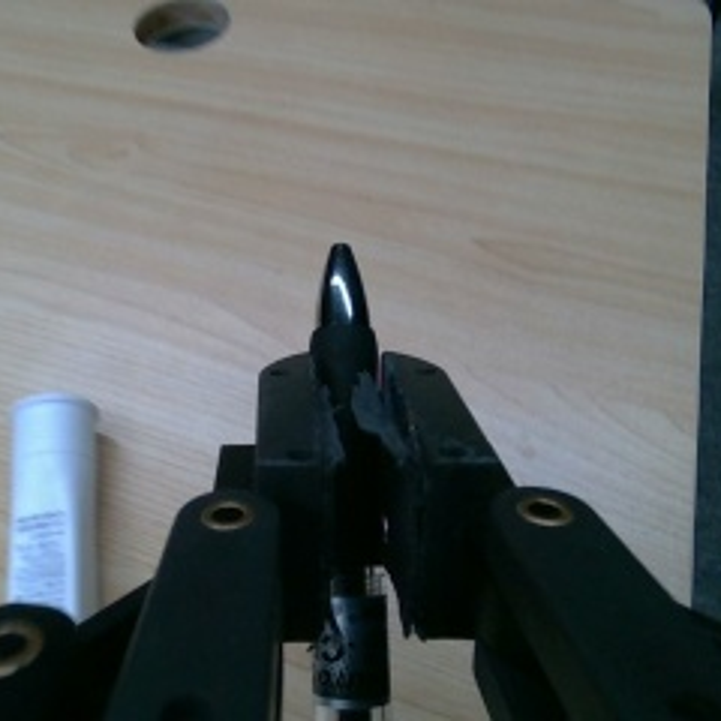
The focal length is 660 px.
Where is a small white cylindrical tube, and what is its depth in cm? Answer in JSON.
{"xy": [52, 578], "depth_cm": 17.0}
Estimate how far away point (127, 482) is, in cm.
20.6
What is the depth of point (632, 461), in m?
0.200
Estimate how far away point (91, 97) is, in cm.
30.9
